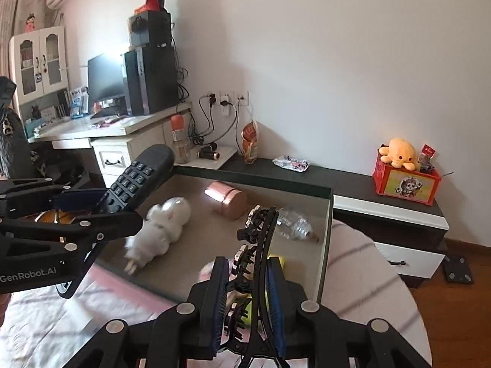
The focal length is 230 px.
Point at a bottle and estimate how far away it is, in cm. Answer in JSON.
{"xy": [292, 224], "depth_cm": 31.1}
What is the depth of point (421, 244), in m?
0.850
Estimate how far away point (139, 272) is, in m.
0.264
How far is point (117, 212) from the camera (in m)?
0.143
